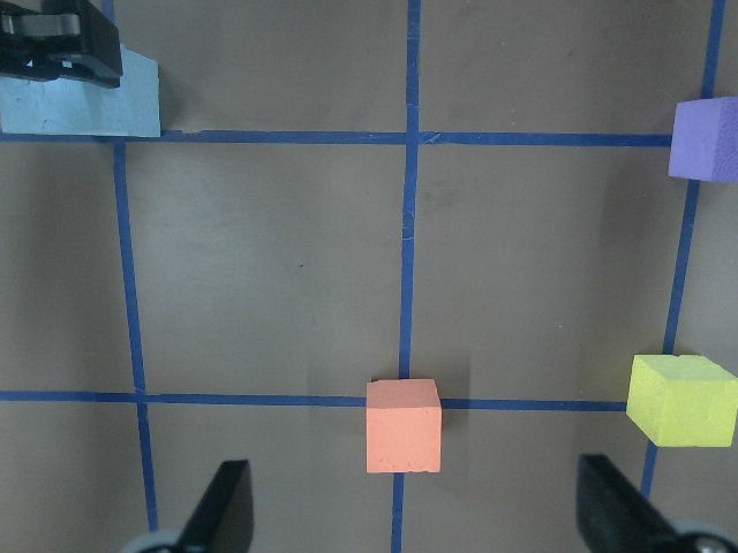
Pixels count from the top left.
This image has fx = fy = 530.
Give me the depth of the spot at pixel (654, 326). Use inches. about 18.8 in
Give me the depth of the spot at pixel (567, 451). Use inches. about 20.0 in
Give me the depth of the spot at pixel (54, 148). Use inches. about 17.7 in
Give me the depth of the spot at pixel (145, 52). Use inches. about 17.0 in
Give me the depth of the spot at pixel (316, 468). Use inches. about 20.3 in
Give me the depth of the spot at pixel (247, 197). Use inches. about 18.0 in
